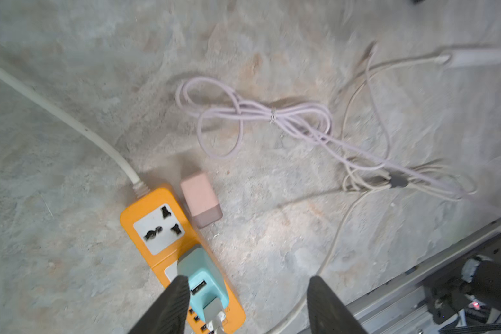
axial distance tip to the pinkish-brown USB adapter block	96mm
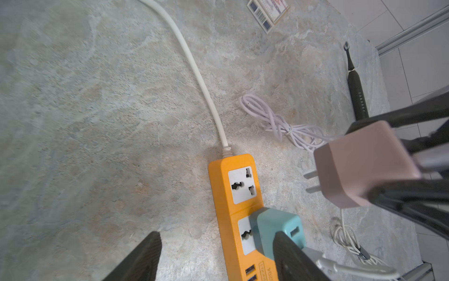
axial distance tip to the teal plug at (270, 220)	39mm
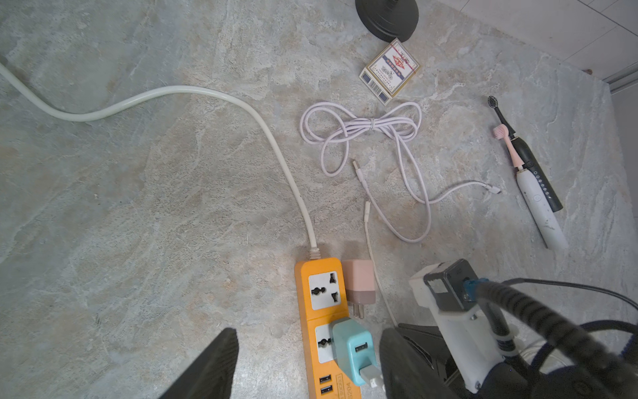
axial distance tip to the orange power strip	122mm
